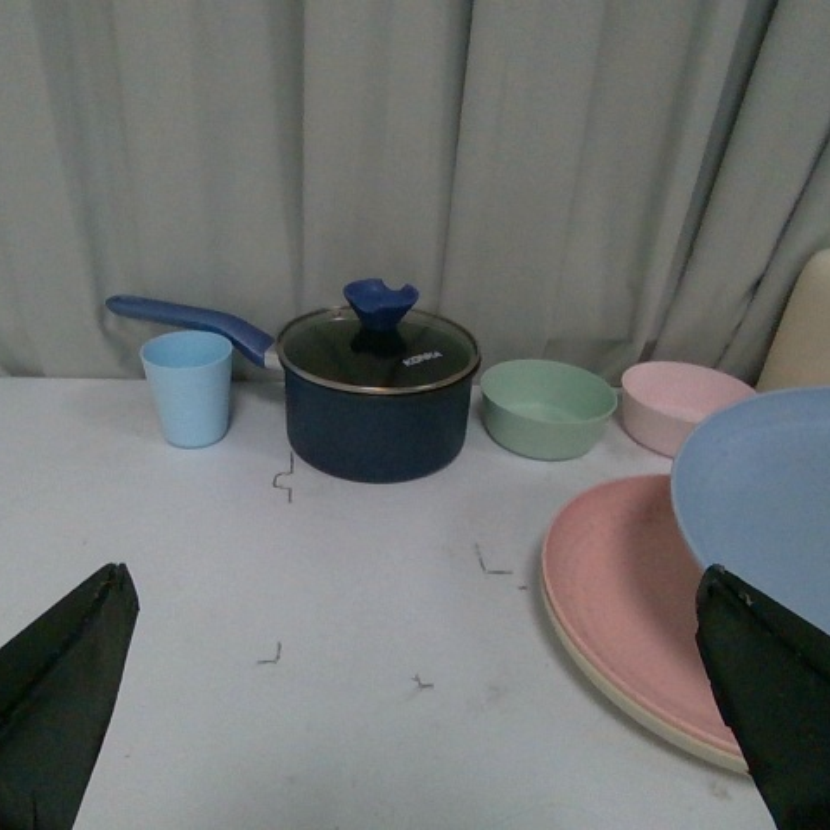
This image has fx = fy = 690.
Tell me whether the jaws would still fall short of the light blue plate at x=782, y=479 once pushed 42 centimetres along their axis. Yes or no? no
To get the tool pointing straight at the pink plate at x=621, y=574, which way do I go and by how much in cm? 18.0 centimetres to the right, 24.6 centimetres down
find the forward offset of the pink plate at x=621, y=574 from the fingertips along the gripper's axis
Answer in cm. 26.9 centimetres
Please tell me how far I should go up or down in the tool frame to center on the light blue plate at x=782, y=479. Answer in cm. 16.1 centimetres down
